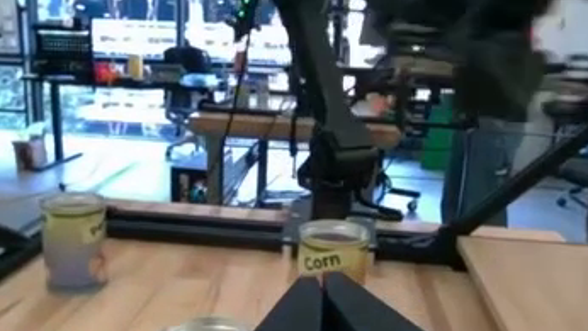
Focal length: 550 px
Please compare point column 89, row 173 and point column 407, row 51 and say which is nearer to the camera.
Of point column 89, row 173 and point column 407, row 51, the shallower in depth is point column 407, row 51.
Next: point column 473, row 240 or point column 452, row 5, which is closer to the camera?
Between point column 452, row 5 and point column 473, row 240, the nearer to the camera turns out to be point column 452, row 5.
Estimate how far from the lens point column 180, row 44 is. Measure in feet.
The camera's distance to point column 180, row 44 comes out to 12.8 ft.
